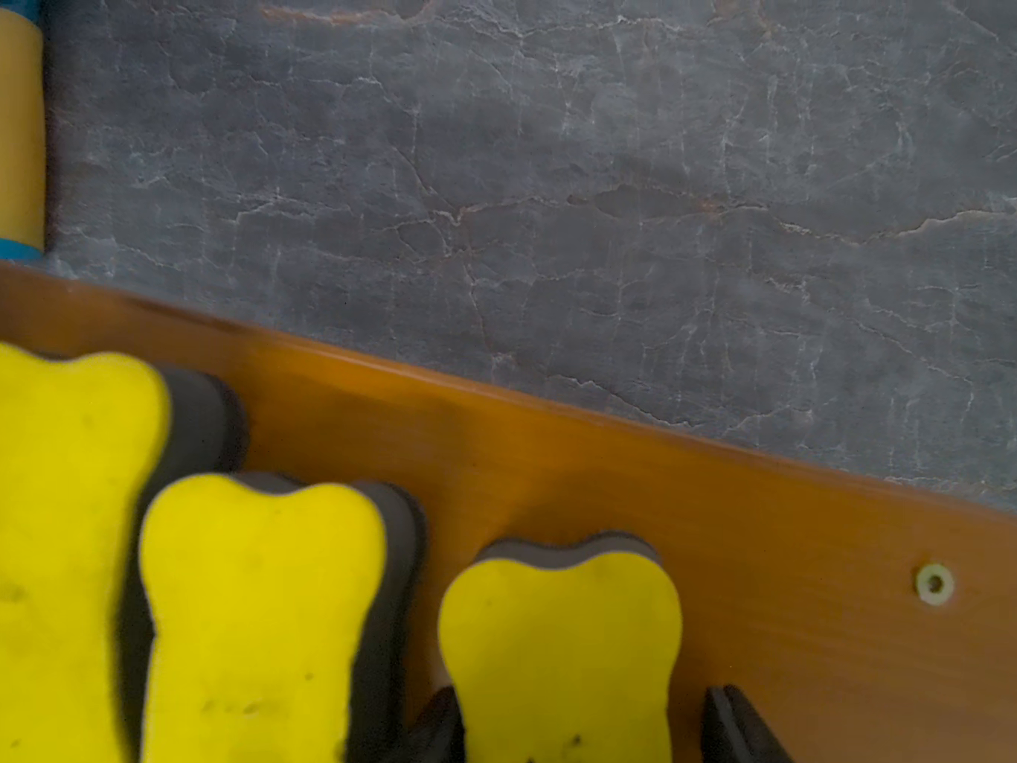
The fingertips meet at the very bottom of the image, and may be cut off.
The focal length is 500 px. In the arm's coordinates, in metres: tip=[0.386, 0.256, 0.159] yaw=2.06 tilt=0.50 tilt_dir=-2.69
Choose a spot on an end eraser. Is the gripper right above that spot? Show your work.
End eraser: at (566, 697)
Where the gripper would land: (586, 720)
Offset right in the picture ~ -0.004 m
Offset up in the picture ~ 0.012 m
Picture right, in the arm's axes = (cos(yaw), sin(yaw)) = (cos(2.06), sin(2.06)) = (-0.470, 0.883)
Picture up, in the arm's axes = (-sin(yaw), cos(yaw)) = (-0.883, -0.470)
Move = offset right * picture right + offset up * picture up = -0.004 * (-0.470, 0.883) + 0.012 * (-0.883, -0.470) = (-0.009, -0.009) m
Goal = tip + move = (0.386, 0.256) + (-0.009, -0.009) = (0.377, 0.247) m
Distance to move = sqrt((-0.009)**2 + (-0.009)**2) = 0.013 m
Lined up (within 0.02 m)? 0.013 < 0.02, so yes
